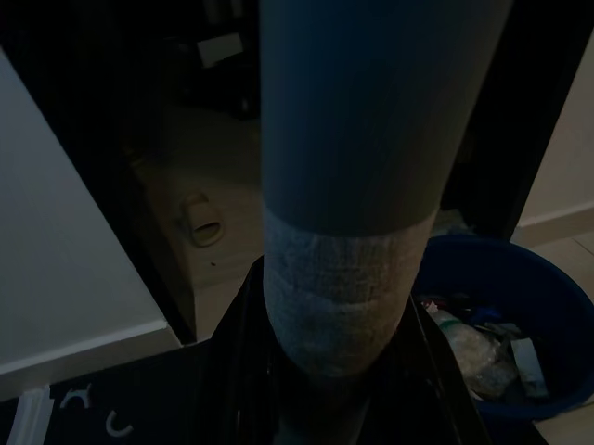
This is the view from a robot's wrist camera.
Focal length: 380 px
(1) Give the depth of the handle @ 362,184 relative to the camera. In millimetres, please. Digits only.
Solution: 53
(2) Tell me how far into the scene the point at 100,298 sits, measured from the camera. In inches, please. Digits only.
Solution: 26.6
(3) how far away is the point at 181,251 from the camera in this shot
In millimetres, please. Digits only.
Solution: 1013
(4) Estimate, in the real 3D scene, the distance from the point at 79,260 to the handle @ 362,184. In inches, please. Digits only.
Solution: 26.2
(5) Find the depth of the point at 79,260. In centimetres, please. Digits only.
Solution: 60.3
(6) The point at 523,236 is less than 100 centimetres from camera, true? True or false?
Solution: true
